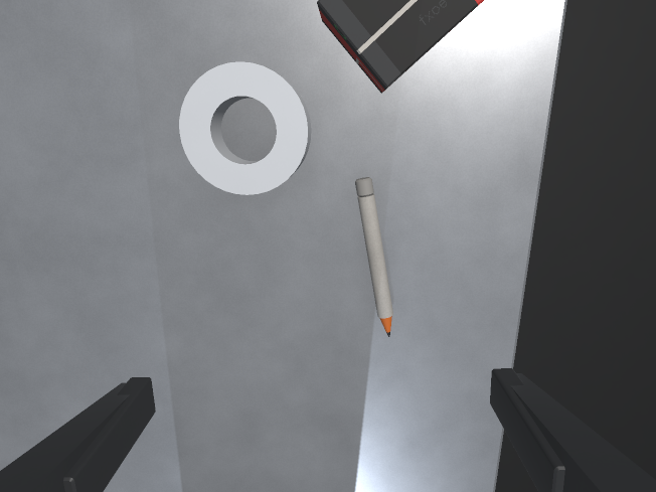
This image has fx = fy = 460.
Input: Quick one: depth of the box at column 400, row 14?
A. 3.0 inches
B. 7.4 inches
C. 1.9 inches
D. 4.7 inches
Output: B
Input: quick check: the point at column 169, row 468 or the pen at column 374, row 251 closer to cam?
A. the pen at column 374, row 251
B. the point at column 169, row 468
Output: A
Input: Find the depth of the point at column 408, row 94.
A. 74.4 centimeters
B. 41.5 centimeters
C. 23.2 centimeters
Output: C
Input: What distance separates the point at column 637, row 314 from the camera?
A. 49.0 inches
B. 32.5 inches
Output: A
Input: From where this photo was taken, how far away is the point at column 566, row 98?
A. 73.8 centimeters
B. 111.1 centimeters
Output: B
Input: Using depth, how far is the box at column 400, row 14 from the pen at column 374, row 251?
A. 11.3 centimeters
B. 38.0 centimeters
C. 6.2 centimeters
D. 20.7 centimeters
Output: A
